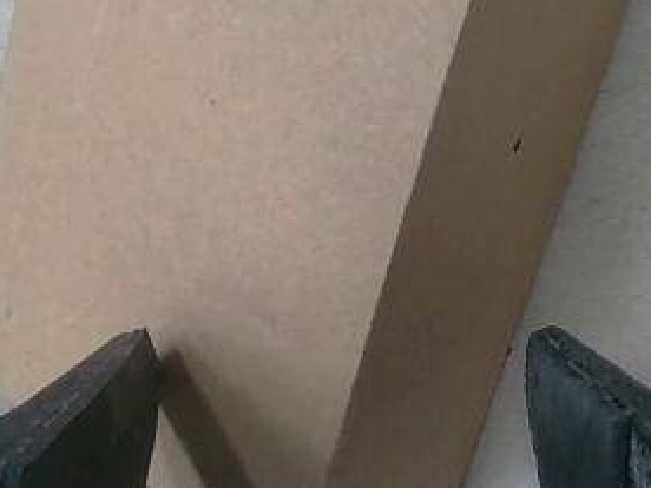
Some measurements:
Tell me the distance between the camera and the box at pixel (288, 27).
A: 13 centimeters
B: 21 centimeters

A: 13 centimeters

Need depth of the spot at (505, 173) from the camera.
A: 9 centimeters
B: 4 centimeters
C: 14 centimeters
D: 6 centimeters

C: 14 centimeters

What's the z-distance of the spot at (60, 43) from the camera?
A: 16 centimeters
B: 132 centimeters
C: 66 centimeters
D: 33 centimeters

A: 16 centimeters

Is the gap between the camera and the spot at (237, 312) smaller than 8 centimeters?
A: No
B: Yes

A: No

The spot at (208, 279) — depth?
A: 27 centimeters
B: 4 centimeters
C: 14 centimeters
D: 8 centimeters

C: 14 centimeters

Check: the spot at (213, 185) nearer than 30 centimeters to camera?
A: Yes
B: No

A: Yes

